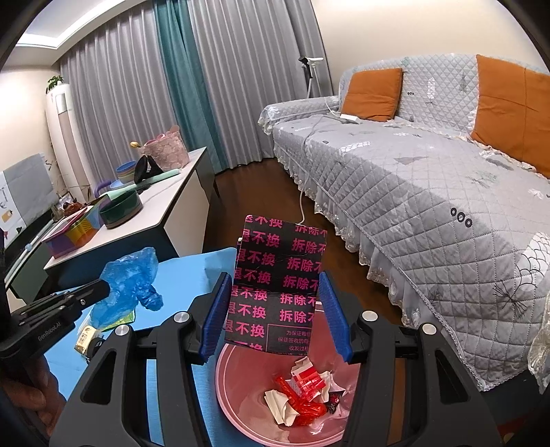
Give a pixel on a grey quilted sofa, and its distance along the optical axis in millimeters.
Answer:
[430,193], 308 millimeters

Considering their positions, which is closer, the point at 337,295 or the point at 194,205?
the point at 337,295

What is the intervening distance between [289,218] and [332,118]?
78.4 cm

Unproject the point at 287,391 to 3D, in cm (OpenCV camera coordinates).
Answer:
(2.8, 36.3, 35.8)

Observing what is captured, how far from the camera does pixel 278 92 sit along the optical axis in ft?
6.354

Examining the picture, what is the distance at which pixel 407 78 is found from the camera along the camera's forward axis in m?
0.812

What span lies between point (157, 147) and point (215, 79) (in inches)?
56.61

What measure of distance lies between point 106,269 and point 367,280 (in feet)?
2.412

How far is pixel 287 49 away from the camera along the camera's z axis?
5.531ft

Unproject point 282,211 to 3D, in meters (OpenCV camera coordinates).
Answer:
(0.045, -0.080, 1.226)

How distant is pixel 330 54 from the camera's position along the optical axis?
1.643 meters

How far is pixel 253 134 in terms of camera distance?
82.63 inches

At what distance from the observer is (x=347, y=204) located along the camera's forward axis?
65.7 cm

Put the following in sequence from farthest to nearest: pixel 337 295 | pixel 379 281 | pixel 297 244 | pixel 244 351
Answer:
pixel 379 281, pixel 244 351, pixel 297 244, pixel 337 295

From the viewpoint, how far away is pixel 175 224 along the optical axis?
53.2 centimetres

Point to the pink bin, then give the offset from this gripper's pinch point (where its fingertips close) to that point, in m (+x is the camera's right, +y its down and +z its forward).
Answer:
(248,395), offset (-0.054, 0.295, 0.181)

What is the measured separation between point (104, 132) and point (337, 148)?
2.485 meters

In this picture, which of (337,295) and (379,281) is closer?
(337,295)

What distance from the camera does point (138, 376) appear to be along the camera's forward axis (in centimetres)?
4.9

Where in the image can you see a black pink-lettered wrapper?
(275, 285)
